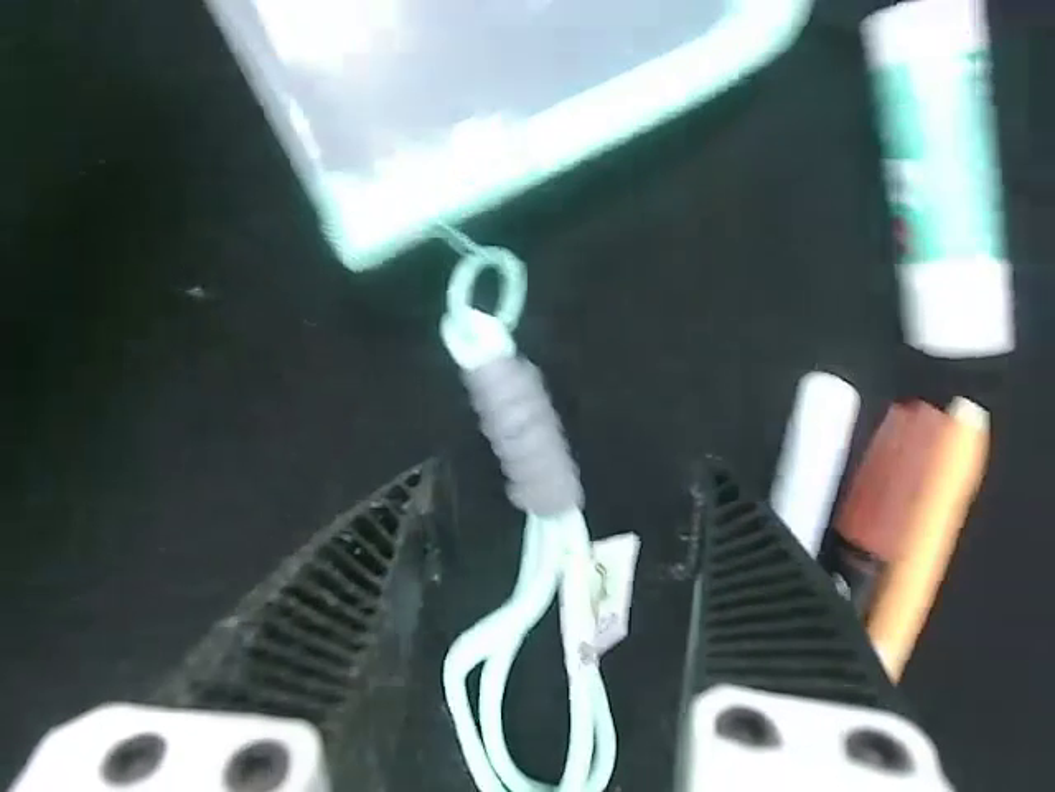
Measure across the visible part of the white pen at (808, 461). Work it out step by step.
True span ≈ 1.5 cm
Opposite edges: (780, 454), (843, 470)
Apparent span = √((843 − 780)² + (470 − 454)²) = 65 px
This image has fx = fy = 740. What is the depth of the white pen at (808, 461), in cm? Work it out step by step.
Distance from the camera = focal length × true span ÷ apparent span = 740 × 1.5 ÷ 65 = 17.1 cm
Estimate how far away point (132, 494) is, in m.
0.166
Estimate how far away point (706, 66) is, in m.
0.164
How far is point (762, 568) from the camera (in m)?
0.101
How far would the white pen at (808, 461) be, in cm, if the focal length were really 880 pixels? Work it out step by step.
Distance from the camera = focal length × true span ÷ apparent span = 880 × 1.5 ÷ 65 = 20.3 cm
